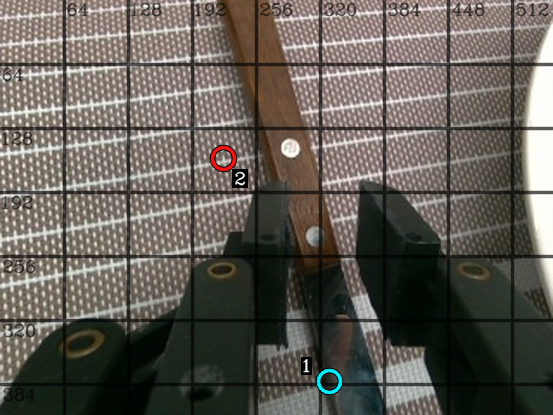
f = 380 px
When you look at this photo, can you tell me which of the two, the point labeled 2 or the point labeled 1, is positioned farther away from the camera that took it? the point labeled 2
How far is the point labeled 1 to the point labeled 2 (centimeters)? about 7.3 centimeters
